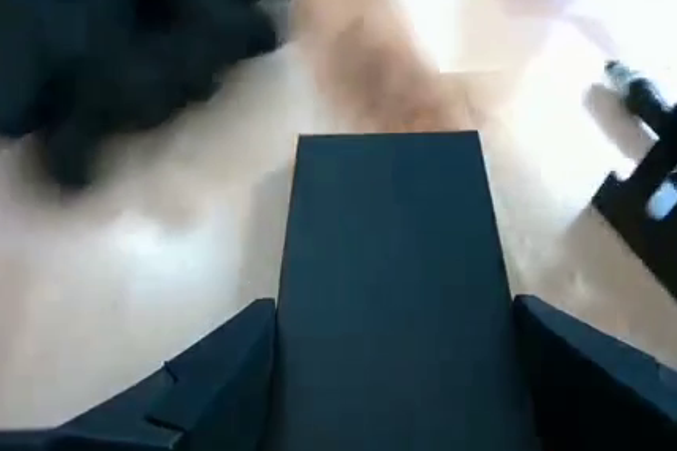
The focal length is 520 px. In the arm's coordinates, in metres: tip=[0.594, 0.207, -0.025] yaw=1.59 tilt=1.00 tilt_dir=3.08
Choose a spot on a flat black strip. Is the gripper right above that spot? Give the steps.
Flat black strip: pixel (389, 320)
Where the gripper would land: (412, 329)
Gap right in the picture: about -0.008 m
Gap up in the picture: about -0.006 m
Picture right, in the arm's axes = (cos(yaw), sin(yaw)) = (cos(1.59), sin(1.59)) = (-0.019, 1.000)
Picture up, in the arm's axes = (-sin(yaw), cos(yaw)) = (-1.000, -0.019)
Move = gap right * picture right + gap up * picture up = -0.008 * (-0.019, 1.000) + (-0.006) * (-1.000, -0.019) = (0.006, -0.008) m
Target = tip + move = (0.594, 0.207) + (0.006, -0.008) = (0.600, 0.199) m
Length of the move = sqrt(0.006^2 + (-0.008)^2) = 0.010 m
Lined up (within 0.02 m)? 0.010 < 0.02, so yes
